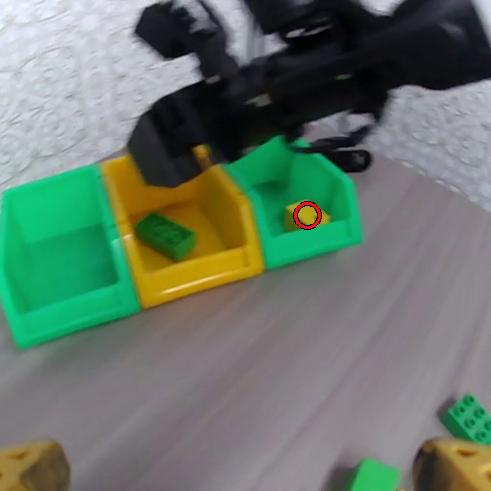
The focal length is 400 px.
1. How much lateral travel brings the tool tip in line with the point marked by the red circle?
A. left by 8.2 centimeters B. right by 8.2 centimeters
B.
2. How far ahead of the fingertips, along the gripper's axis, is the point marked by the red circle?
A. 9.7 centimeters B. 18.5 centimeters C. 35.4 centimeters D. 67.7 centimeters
C.
